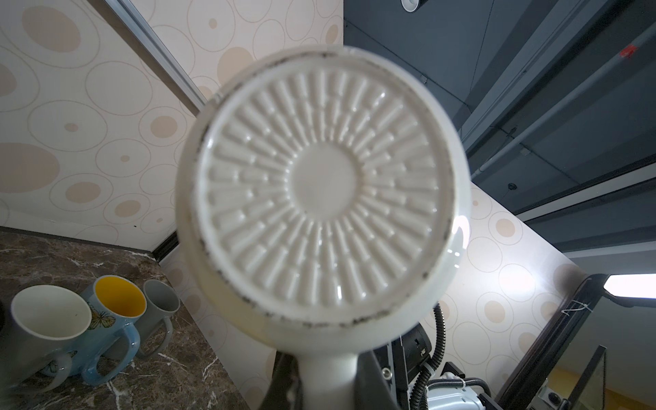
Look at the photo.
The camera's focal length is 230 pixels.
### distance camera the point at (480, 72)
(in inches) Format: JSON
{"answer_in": 96.0}

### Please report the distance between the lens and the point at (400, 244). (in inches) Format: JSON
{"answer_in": 2.4}

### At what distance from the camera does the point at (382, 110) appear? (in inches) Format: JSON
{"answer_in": 2.7}

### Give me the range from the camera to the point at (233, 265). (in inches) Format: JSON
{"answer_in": 2.4}

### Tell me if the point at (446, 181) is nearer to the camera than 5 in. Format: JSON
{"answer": true}

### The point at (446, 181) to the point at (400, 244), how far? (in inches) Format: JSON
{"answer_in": 0.8}

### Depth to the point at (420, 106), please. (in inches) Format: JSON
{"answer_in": 2.6}

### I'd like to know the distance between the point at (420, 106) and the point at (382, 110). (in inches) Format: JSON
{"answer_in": 0.4}

